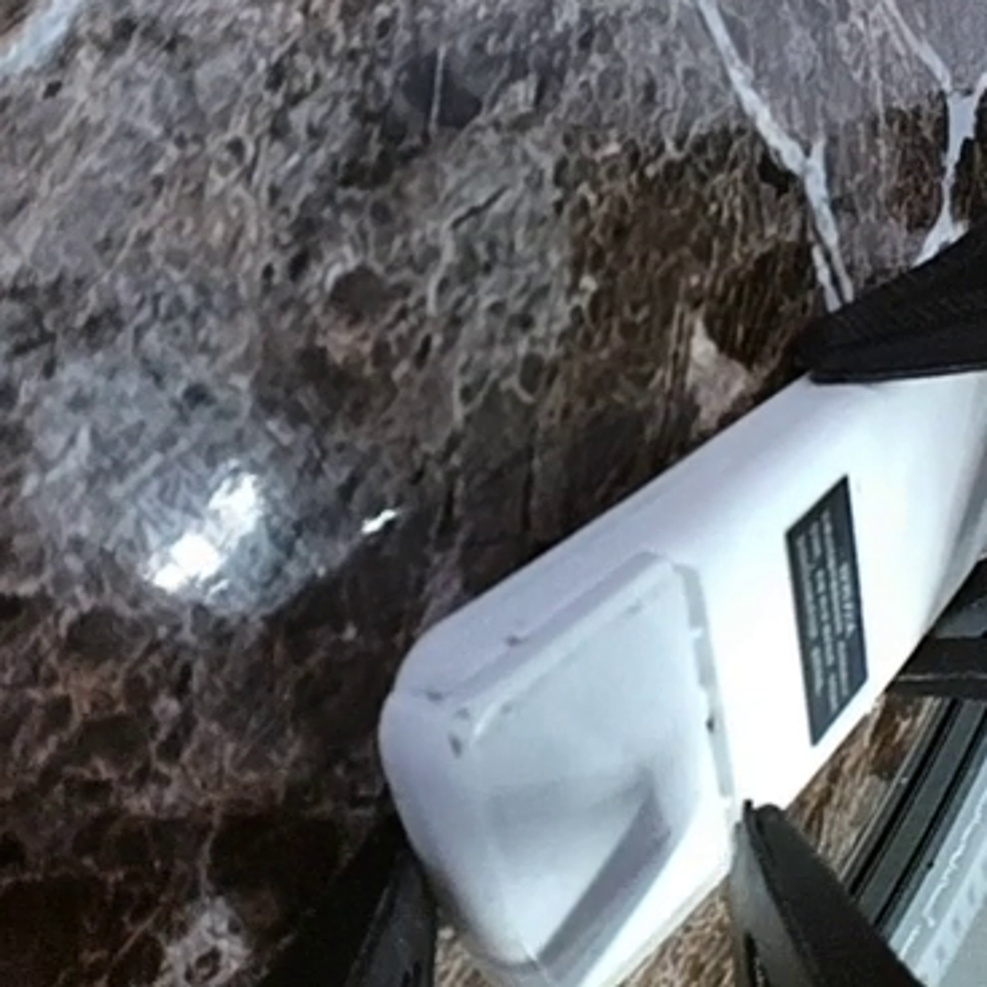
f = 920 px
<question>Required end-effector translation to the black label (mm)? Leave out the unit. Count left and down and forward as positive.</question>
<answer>[-31, -17, 35]</answer>
